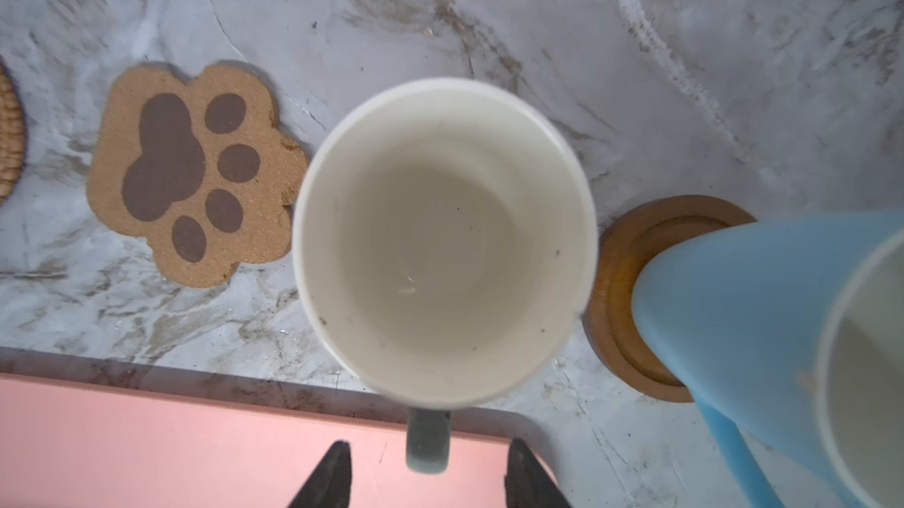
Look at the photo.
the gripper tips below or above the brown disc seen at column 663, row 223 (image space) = below
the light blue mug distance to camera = 9.9cm
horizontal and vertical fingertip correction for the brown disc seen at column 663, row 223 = right by 13.2cm; up by 2.4cm
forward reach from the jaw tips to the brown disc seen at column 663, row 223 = 11.3cm
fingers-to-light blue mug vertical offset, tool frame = up by 3.2cm
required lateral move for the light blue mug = right
